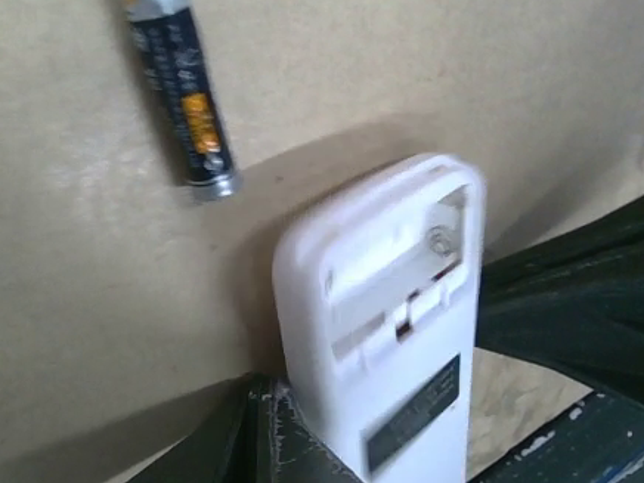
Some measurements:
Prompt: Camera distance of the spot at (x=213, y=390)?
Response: Roughly 14.3 centimetres.

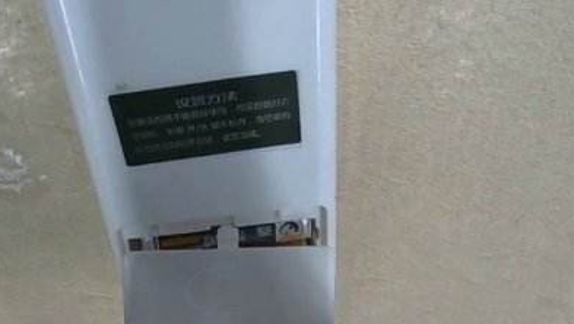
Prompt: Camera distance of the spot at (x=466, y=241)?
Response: Roughly 18.2 centimetres.

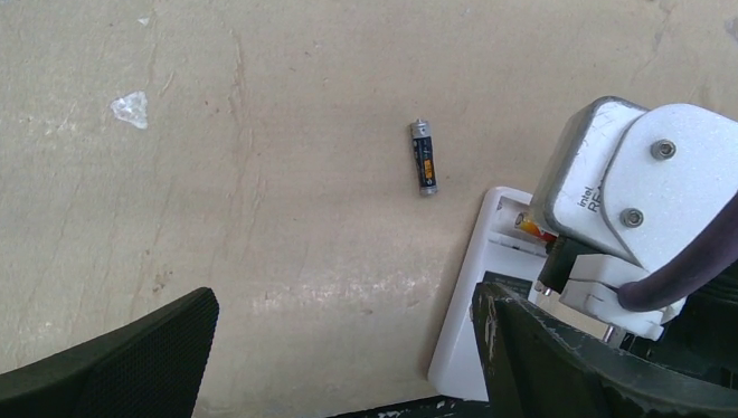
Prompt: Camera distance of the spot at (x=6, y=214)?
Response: Roughly 22.0 centimetres.

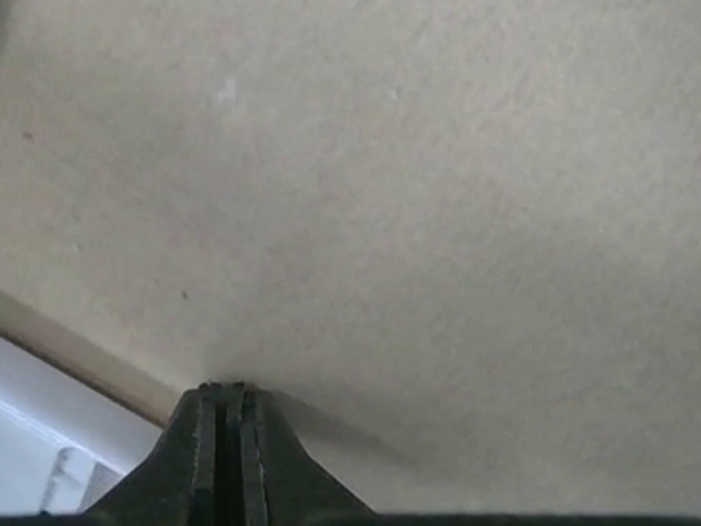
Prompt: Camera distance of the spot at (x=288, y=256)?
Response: Roughly 14.0 centimetres.

